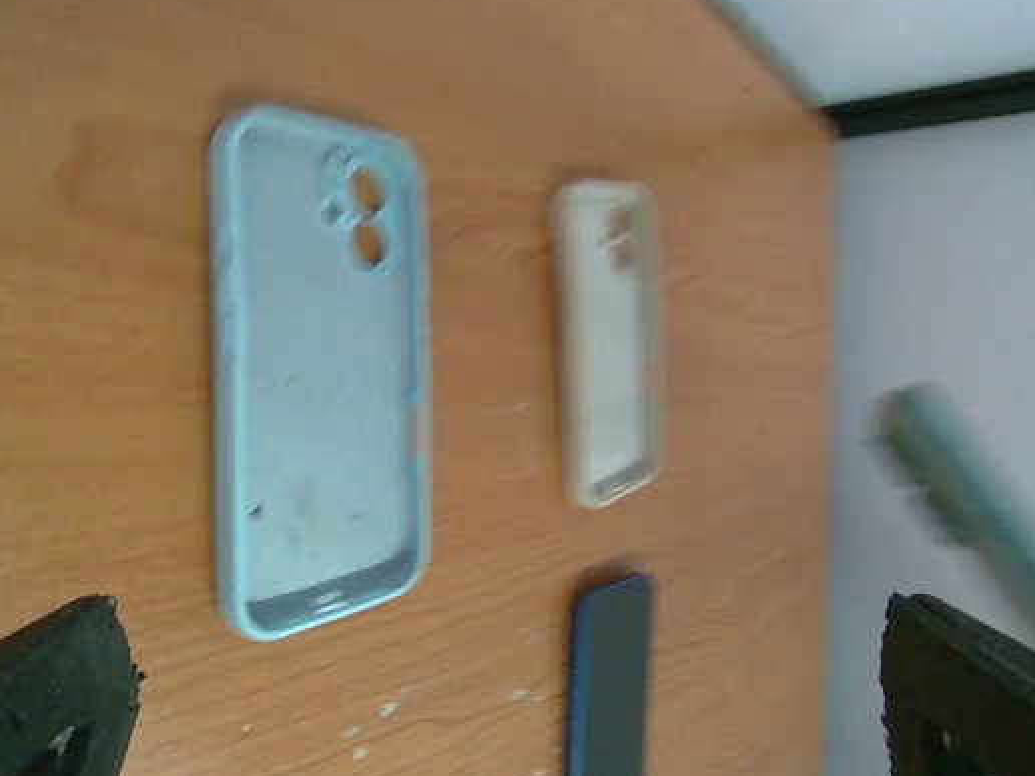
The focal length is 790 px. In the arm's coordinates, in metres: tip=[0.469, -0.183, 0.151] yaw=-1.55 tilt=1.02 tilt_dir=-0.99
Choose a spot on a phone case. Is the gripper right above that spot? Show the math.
Phone case: pixel (317, 199)
Spot straight below the gripper: (11, 524)
Offset right in the image ≈ 0.085 m
Offset up in the image ≈ 0.090 m
Image right, in the arm's axes = (cos(yaw), sin(yaw)) = (cos(-1.55), sin(-1.55)) = (0.021, -1.000)
Image up, in the arm's axes = (-sin(yaw), cos(yaw)) = (1.000, 0.021)
Move = offset right * image right + offset up * image up = 0.085 * (0.021, -1.000) + 0.090 * (1.000, 0.021) = (0.092, -0.083) m
Target = tip + move = (0.469, -0.183) + (0.092, -0.083) = (0.561, -0.266) m
Distance to move = sqrt(0.092^2 + (-0.083)^2) = 0.124 m
Lined up (within 0.02 m)? 0.124 >= 0.02, so no
